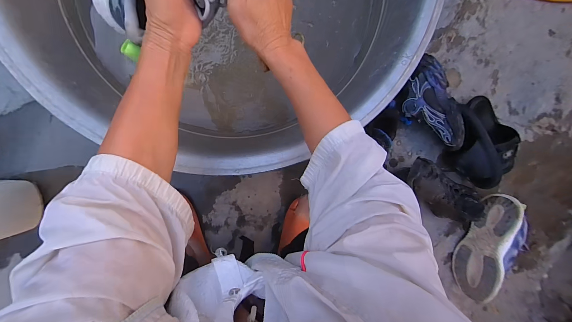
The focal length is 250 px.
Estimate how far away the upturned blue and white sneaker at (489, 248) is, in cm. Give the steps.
Opposite edges: (516, 198), (464, 293)
Real size parallel to the image plane ≈ 32.6 cm
Size in the image = √((516 - 464)² + (293 - 198)²) = 108 px
Depth = focal length · real size / size in the image = 250 · 32.6 / 108 = 75.5 cm
